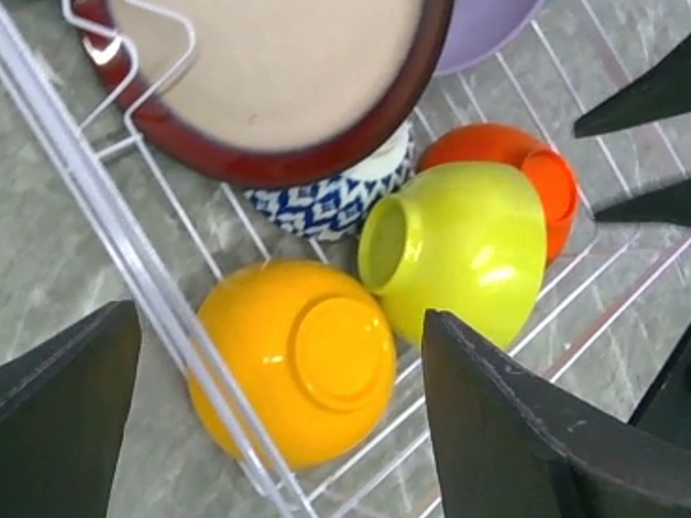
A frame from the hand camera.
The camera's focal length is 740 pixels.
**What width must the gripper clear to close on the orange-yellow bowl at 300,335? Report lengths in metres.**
About 0.076m across.

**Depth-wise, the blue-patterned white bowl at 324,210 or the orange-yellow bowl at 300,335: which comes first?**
I'd say the orange-yellow bowl.

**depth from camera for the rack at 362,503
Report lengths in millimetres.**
420mm or so.

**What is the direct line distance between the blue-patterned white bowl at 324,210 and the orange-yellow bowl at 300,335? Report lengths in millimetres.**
Just about 83mm.

